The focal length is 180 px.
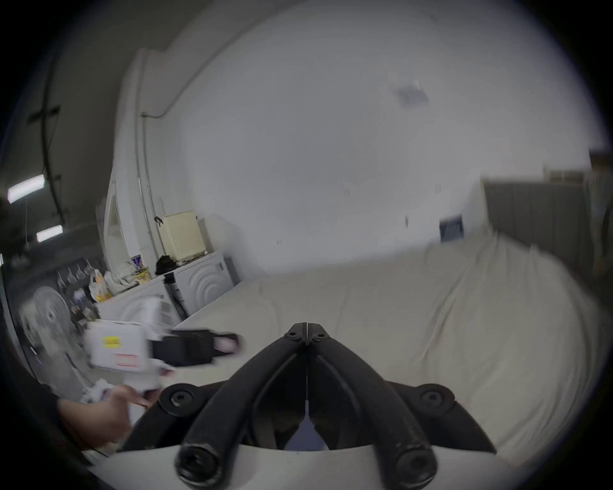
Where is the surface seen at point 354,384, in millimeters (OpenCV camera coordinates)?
(17, 51, 52)

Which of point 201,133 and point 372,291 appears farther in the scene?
point 201,133

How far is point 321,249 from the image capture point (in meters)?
1.358

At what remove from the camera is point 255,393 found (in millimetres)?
48

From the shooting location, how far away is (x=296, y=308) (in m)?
0.800

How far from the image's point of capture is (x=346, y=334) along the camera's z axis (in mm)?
533

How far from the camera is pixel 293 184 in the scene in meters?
1.310

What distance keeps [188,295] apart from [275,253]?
0.811 metres

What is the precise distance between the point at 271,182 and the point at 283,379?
144.7 cm

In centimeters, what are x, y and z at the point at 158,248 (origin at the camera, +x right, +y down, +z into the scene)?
(-177.8, 4.4, 170.6)

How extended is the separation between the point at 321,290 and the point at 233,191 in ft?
4.019

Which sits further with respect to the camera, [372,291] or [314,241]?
[314,241]

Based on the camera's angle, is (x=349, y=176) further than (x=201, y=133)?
No

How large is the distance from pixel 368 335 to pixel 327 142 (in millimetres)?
1182

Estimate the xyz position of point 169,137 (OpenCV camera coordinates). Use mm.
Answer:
(-1919, -1522, 1764)

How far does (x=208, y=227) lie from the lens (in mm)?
1806

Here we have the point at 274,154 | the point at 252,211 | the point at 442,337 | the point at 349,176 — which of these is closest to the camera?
the point at 442,337

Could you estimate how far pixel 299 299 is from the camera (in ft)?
2.913

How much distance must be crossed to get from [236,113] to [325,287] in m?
1.667

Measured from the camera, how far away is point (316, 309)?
2.446ft

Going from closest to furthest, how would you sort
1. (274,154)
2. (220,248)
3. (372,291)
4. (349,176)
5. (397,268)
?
(372,291) < (397,268) < (349,176) < (274,154) < (220,248)

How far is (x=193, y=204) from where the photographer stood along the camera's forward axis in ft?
5.990

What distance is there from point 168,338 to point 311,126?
138.9 cm
